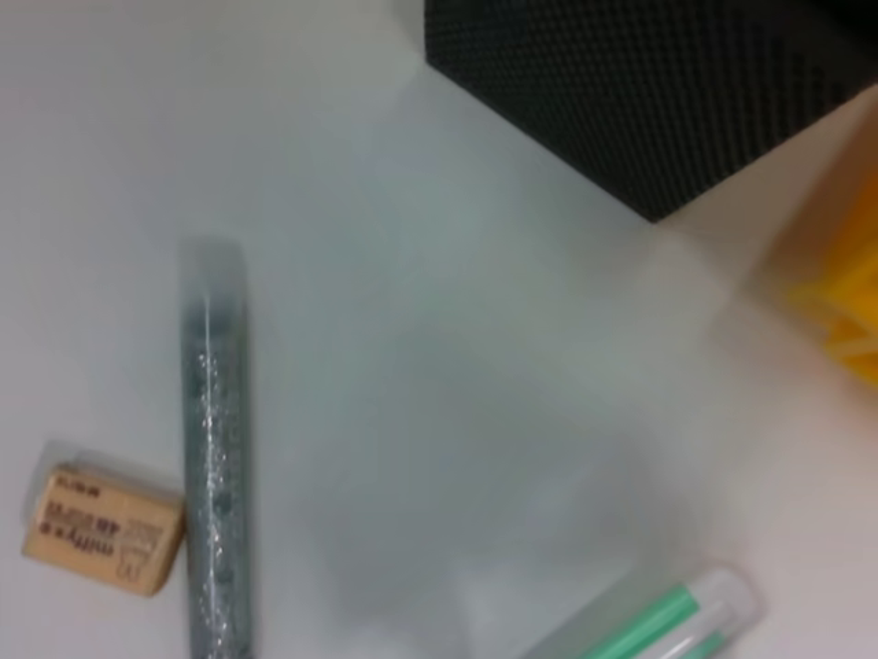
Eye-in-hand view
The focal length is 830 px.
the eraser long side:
3.4 centimeters
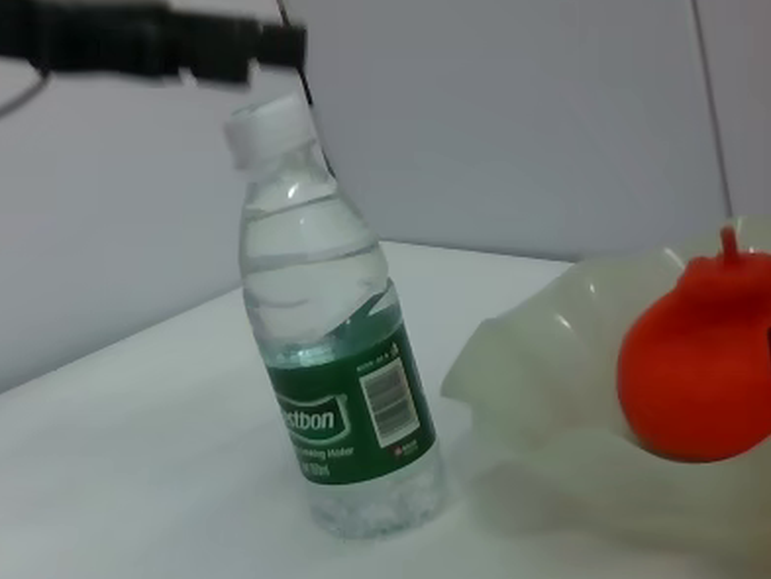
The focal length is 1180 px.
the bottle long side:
17.7 centimeters
